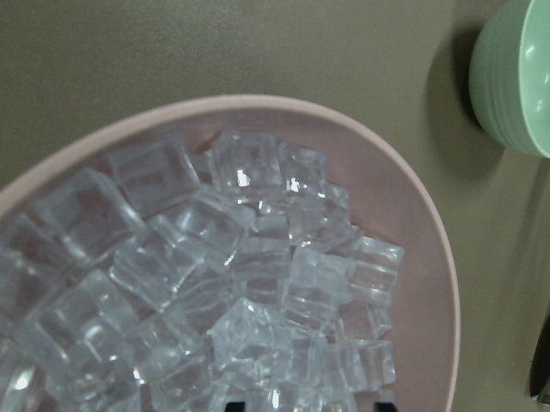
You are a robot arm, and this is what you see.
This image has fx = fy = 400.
### Compute the depth of the spot at (260, 353) in camera coordinates.
(A) 8.8 cm
(B) 4.8 cm
(C) 30.0 cm
(D) 16.2 cm
D

### Which one is farther, camera-wise: the spot at (314, 139) or the spot at (430, 385)?
(A) the spot at (314, 139)
(B) the spot at (430, 385)
B

### Kindly provide the distance between the spot at (30, 213) and the spot at (301, 138).
(A) 4.2 cm
(B) 9.0 cm
(C) 2.0 cm
B

### What's the depth to the spot at (403, 378)?
(A) 3.6 cm
(B) 19.0 cm
(C) 10.9 cm
(D) 6.2 cm
B

### So how far is the spot at (403, 378) from the spot at (260, 353)?
(A) 7.6 cm
(B) 4.0 cm
A

